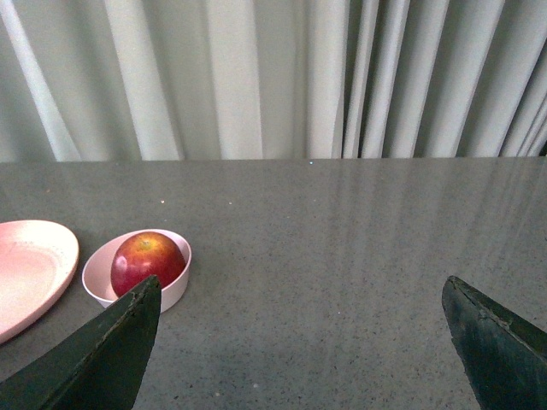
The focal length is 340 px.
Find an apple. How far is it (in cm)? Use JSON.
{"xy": [149, 254], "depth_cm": 36.2}
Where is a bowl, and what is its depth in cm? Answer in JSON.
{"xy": [96, 275], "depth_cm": 39.4}
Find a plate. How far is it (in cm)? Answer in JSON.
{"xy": [38, 249], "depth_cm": 46.9}
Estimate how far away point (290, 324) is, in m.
0.371
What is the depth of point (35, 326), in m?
0.366
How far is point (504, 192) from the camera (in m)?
0.617
